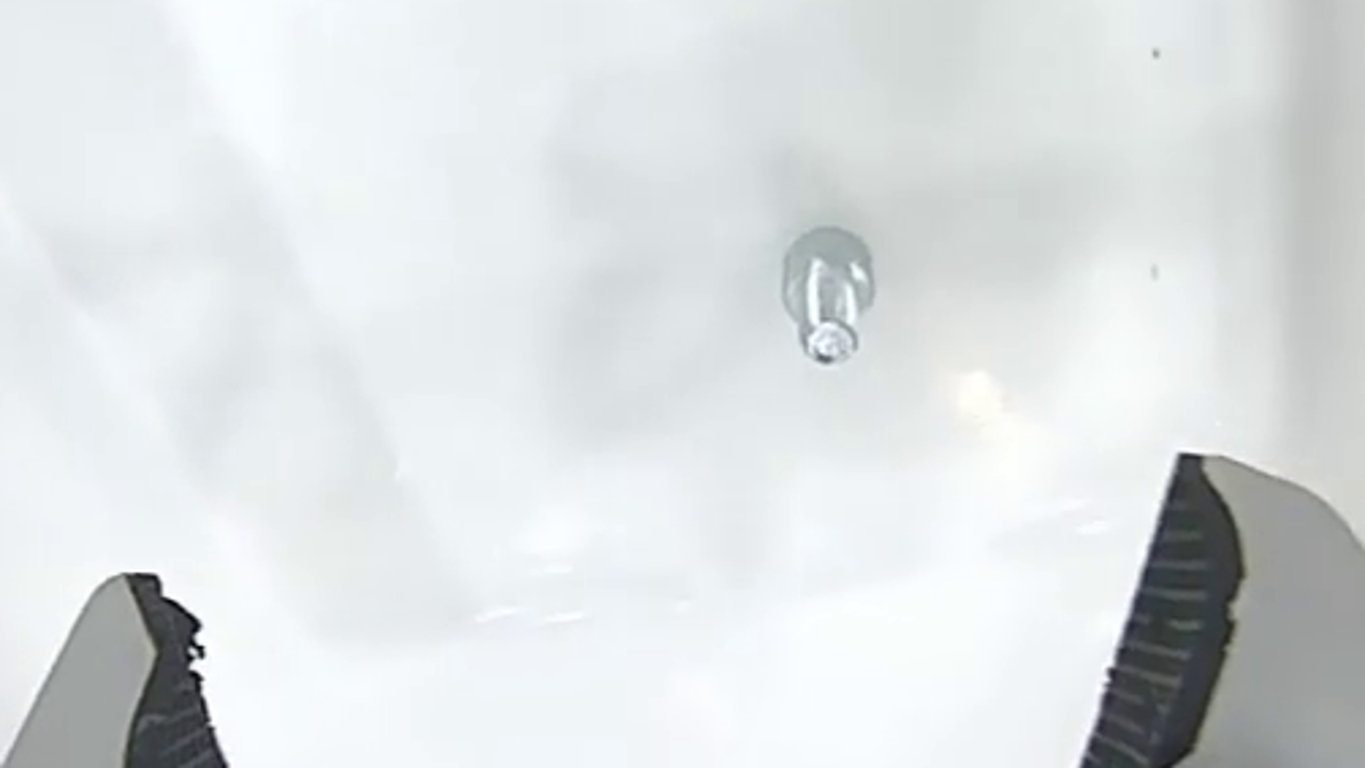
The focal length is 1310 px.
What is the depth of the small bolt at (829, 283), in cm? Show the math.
Physical span ~ 1.8 cm
Opposite edges: (829, 226), (829, 362)
Span in the image = 362 - 226 = 136 px
Distance from the camera = focal length * physical span / span in the image = 1310 * 1.8 / 136 = 17.3 cm
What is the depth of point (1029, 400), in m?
0.193
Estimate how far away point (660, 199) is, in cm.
17.6
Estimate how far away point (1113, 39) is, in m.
0.158
